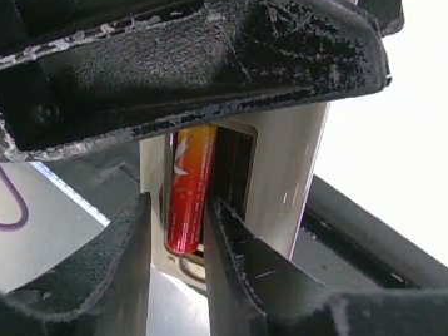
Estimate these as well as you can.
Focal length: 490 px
Operator: What's the camera's distance to the red battery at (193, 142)? I need it in inches.
Robot: About 4.9 inches.
